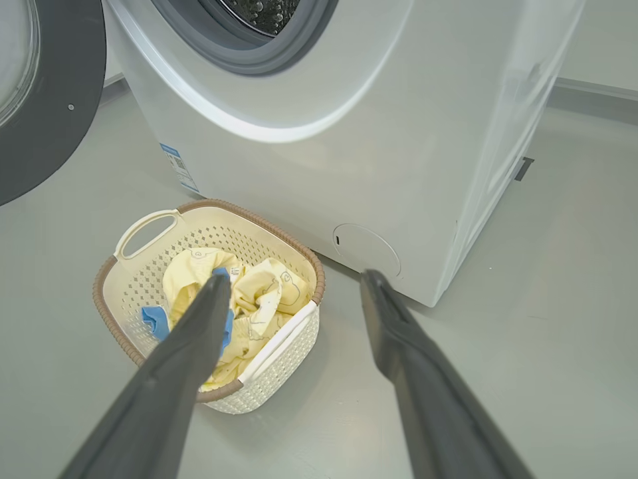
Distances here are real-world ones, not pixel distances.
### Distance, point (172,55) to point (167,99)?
approx 0.073 metres

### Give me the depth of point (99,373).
0.486 metres.

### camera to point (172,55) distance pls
About 0.454 metres.

